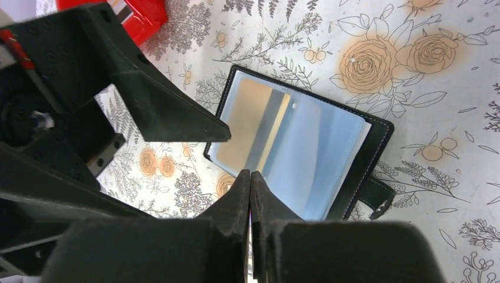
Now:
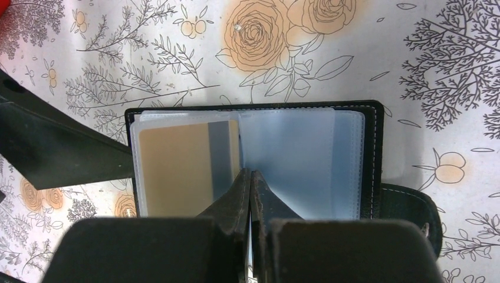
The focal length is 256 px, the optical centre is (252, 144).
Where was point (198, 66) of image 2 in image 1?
[314, 84]
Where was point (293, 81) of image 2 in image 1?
[392, 105]
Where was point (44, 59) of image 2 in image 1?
[184, 63]
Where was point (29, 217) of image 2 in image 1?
[141, 180]
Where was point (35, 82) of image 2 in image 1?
[172, 79]
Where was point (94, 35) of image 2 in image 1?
[230, 50]
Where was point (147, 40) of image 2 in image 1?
[273, 60]
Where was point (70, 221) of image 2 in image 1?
[176, 188]
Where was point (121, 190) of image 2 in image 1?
[226, 169]
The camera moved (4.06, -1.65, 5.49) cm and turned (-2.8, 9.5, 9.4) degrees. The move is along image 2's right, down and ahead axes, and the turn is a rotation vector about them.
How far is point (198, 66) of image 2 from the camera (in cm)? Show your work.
In image 1: (314, 84)
Lens distortion: small
With the camera's turn undone = (314, 84) rotated by (2.8, -9.5, -9.4) degrees = (260, 66)
Parallax in x = 260 - 198 = 62 px
Pixels from centre = 260 - 252 = 8 px
Depth = (focal length · move right - pixels from centre · move ahead) / parallax = (256 · 4.06 - 8 · 5.49) / 62 = (1039.36 - 43.92) / 62 = 995.44 / 62 = 16.1 cm
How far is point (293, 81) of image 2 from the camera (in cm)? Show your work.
In image 1: (392, 105)
Lens distortion: small
With the camera's turn undone = (392, 105) rotated by (2.8, -9.5, -9.4) degrees = (334, 78)
Parallax in x = 334 - 293 = 41 px
Pixels from centre = 334 - 252 = 82 px
Depth = (focal length · move right - pixels from centre · move ahead) / parallax = (256 · 4.06 - 82 · 5.49) / 41 = (1039.36 - 450.18) / 41 = 589.18 / 41 = 14.4 cm
